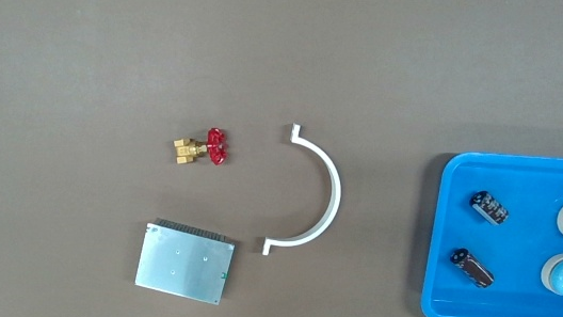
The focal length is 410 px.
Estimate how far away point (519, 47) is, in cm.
58.3
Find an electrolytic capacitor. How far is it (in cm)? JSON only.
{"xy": [463, 259], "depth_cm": 61.0}
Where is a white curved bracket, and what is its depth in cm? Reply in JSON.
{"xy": [335, 185], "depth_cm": 59.6}
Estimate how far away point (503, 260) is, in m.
0.637
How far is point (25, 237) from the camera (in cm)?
64.2
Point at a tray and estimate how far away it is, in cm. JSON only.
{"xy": [532, 186], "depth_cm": 61.6}
